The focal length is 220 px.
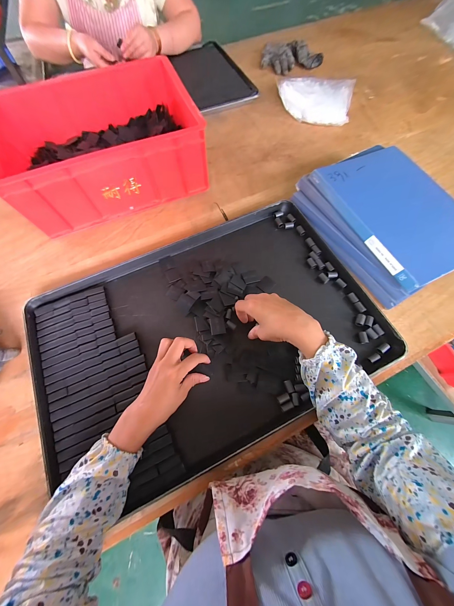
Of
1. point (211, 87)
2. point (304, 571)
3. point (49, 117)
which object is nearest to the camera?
point (304, 571)

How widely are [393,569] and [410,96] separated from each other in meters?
1.092

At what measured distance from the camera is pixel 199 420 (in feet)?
1.146

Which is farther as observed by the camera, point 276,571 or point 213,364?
point 213,364

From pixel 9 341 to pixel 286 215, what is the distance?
0.610 m

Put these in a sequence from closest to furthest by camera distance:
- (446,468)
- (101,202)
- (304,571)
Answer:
(304,571) → (446,468) → (101,202)

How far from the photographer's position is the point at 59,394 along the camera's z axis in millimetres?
364

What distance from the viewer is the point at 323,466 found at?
37.0cm

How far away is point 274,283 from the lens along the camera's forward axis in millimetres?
449

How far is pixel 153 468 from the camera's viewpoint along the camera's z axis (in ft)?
1.055

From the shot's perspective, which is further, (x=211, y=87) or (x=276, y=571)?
(x=211, y=87)

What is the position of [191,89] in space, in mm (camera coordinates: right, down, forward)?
(-110, -662, 683)

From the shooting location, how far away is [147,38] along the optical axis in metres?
0.650

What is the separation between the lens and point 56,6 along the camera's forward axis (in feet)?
2.234

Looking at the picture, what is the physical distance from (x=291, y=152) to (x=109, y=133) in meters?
0.473

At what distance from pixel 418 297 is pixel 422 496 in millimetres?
349

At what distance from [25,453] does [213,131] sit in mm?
811

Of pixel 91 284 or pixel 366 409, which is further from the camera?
pixel 91 284

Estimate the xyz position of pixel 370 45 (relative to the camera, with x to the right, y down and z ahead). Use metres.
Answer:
(0.524, -0.938, 0.804)

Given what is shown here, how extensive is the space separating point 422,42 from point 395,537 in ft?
4.604

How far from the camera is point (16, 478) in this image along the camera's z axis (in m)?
0.333

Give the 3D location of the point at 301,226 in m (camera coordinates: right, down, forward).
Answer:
(0.165, -0.169, 0.489)

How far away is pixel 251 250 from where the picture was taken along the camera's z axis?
0.484 metres
